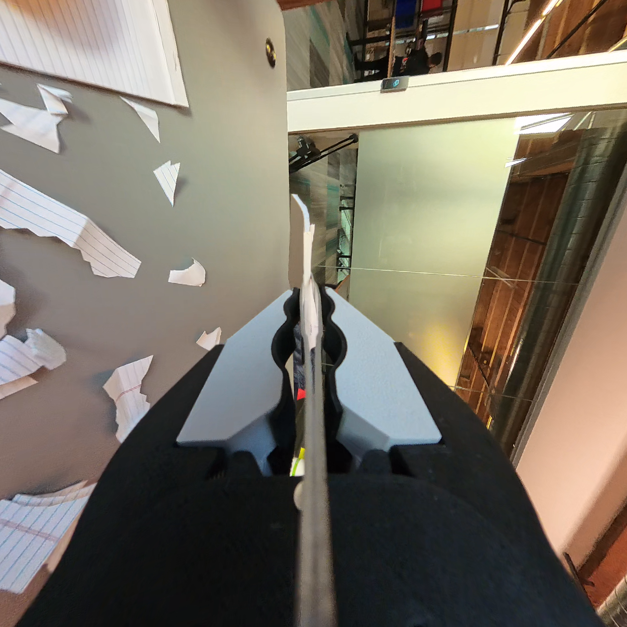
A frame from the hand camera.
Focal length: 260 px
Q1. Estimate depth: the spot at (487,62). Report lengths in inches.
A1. 177 in.

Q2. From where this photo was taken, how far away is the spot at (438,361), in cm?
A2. 214 cm.

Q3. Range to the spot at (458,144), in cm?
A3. 161 cm.

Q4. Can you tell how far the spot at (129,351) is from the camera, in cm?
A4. 25 cm.

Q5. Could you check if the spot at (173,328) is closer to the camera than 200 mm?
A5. No.

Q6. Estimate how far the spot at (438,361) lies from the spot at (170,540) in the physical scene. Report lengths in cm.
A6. 237 cm.

